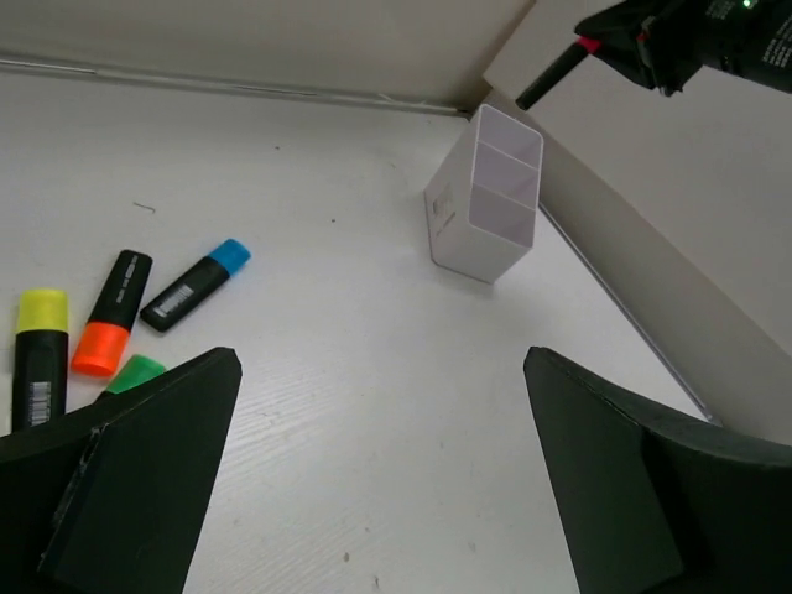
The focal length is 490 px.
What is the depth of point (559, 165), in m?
0.820
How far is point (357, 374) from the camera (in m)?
0.421
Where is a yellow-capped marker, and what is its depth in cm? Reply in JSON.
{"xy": [42, 322], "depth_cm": 30.3}
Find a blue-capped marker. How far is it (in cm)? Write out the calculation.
Pixel: (229, 256)
Edges: (184, 272), (206, 298)
Apparent size = sqrt((206 - 184)^2 + (298 - 272)^2) = 34 px
True size: about 2.6 cm
Distance = focal length * true size / apparent size = 490 * 2.6 / 34 = 37.5 cm
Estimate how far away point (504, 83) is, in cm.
82.1
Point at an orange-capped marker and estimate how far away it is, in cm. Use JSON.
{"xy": [103, 343], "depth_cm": 31.4}
